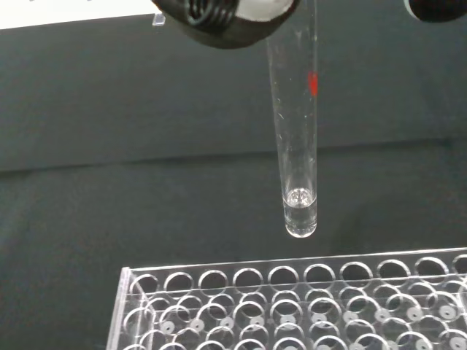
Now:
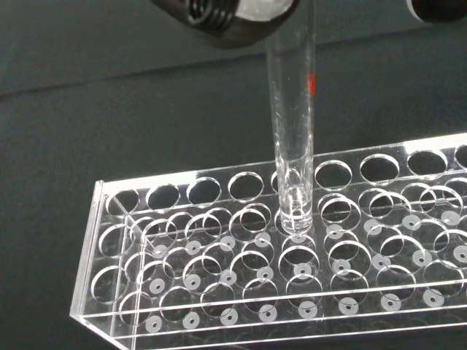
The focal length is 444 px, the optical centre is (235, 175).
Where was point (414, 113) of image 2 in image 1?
[389, 216]
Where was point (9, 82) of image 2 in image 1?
[38, 158]
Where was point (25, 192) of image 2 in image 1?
[49, 263]
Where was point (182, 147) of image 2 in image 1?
[190, 231]
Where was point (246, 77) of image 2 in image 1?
[248, 171]
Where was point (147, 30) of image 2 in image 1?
[163, 120]
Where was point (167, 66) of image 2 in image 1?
[180, 155]
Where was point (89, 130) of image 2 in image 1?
[108, 209]
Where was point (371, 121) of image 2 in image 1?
[353, 220]
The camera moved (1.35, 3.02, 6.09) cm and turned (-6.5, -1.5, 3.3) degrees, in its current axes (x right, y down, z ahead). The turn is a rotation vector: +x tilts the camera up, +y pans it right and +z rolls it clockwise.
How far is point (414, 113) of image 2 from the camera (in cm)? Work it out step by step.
Same point in image 1: (389, 216)
Lens distortion: small
With the camera's turn undone = (389, 216) rotated by (6.5, 1.5, -3.3) degrees = (402, 156)
Disparity in y = 156 - 113 = 43 px
Pixels from centre = 156 - 175 = -19 px
Depth = (focal length × move down - pixels from centre × move ahead) / disparity = (444 × 3.02 - (-19) × 6.09) / 43 = (1340.88 - (-115.71)) / 43 = 1456.59 / 43 = 33.9 cm
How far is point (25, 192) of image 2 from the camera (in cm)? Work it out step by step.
Same point in image 1: (49, 263)
Lens distortion: small
With the camera's turn undone = (49, 263) rotated by (6.5, 1.5, -3.3) degrees = (69, 221)
Disparity in x = 69 - 25 = 44 px
Pixels from centre = 69 - 235 = -166 px
Depth = (focal length × move right - pixels from centre × move ahead) / disparity = (444 × 1.35 - (-166) × 6.09) / 44 = (599.4 - (-1010.94)) / 44 = 1610.34 / 44 = 36.6 cm
